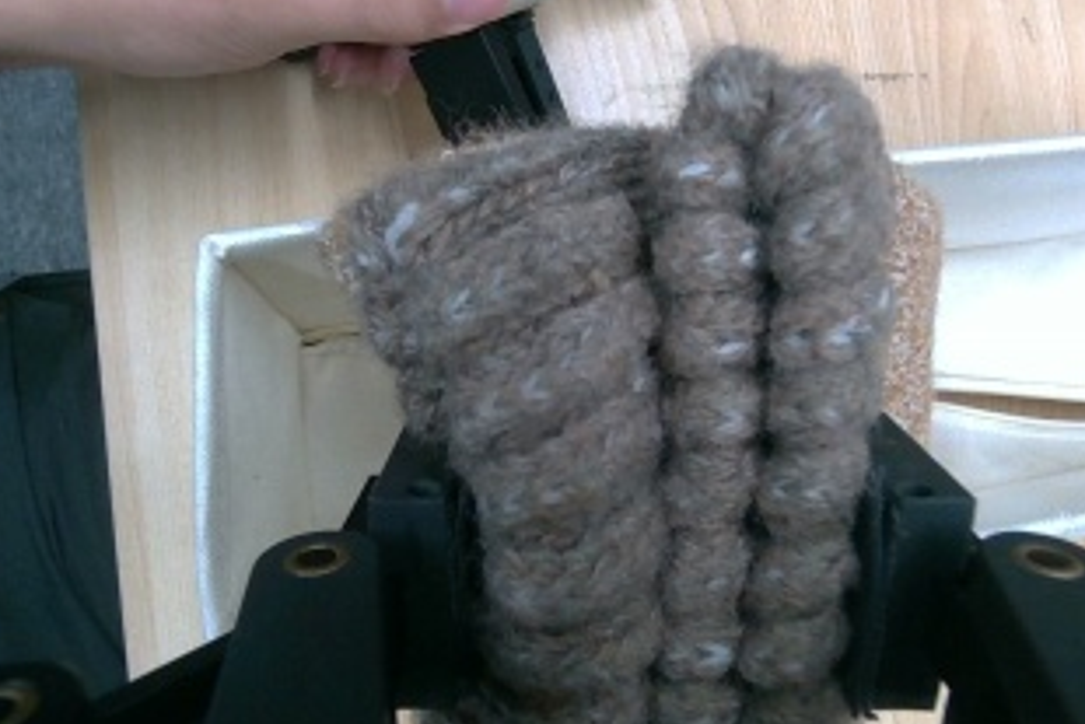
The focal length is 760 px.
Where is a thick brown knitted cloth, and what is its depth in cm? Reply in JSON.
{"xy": [617, 281], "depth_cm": 7.9}
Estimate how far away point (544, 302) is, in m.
0.08
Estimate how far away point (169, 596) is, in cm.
25.5
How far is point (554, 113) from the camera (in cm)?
23.3
